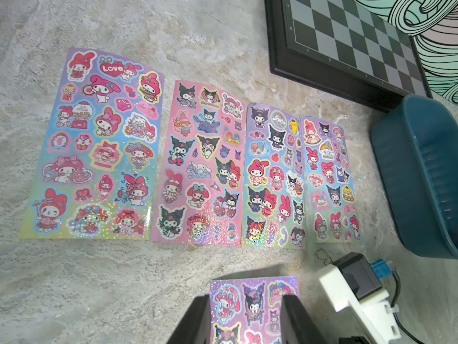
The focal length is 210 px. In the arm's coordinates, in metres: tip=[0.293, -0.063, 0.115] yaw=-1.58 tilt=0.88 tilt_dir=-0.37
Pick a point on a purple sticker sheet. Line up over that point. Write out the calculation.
Purple sticker sheet: pixel (90, 197)
Where the gripper would land: (199, 282)
Offset right in the image: about -0.098 m
Offset up in the image: about 0.065 m
Image right, in the arm's axes = (cos(yaw), sin(yaw)) = (cos(-1.58), sin(-1.58)) = (-0.009, -1.000)
Image up, in the arm's axes = (-sin(yaw), cos(yaw)) = (1.000, -0.009)
Move = offset right * image right + offset up * image up = -0.098 * (-0.009, -1.000) + 0.065 * (1.000, -0.009) = (0.066, 0.097) m
New position = tip + move = (0.293, -0.063) + (0.066, 0.097) = (0.359, 0.034) m
Distance to move = sqrt(0.066^2 + 0.097^2) = 0.117 m
Already lined up (within 0.02 m)? 0.117 >= 0.02, so no
